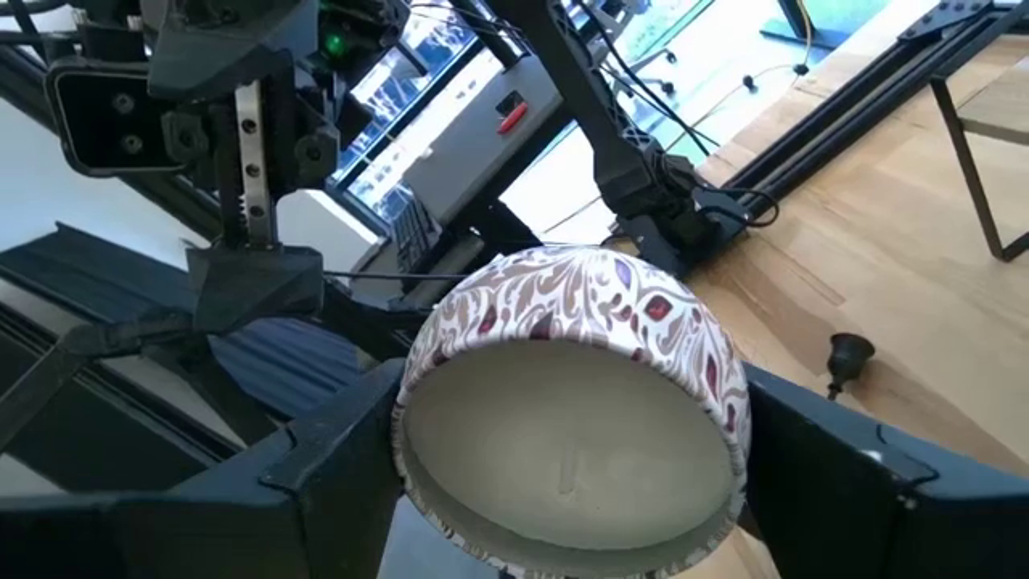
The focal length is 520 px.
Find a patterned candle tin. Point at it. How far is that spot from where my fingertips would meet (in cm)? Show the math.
Where the fingertips would meet: pixel (575, 381), depth ≈ 10.9 cm
Patterned candle tin: pixel (571, 409), depth ≈ 9.6 cm
Ahead = object depth - fingertip depth = 9.6 - 10.9 = -1.3 cm
Right of the fingertips ≈ -0.2 cm
Down from the fingertips ≈ 0.3 cm
Total distance = sqrt(ahead^2 + right^2 + down^2) = sqrt((-1.3)^2 + (-0.2)^2 + 0.3^2) = 1.3 cm
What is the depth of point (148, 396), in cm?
238.1
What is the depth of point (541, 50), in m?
0.525
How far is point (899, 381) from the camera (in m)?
0.401
